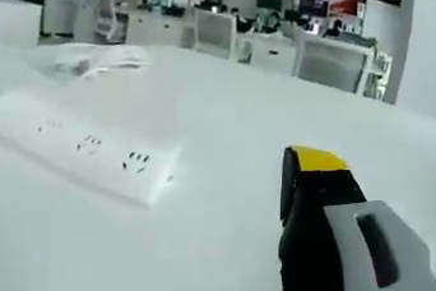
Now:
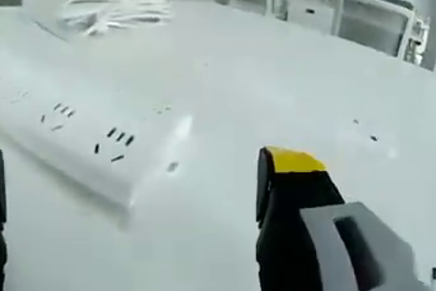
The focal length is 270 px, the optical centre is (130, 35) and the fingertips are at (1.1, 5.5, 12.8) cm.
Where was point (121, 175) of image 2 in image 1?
[121, 189]
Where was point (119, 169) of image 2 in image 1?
[118, 185]
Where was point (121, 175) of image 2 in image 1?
[121, 189]
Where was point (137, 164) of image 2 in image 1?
[133, 183]
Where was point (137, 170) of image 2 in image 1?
[134, 188]
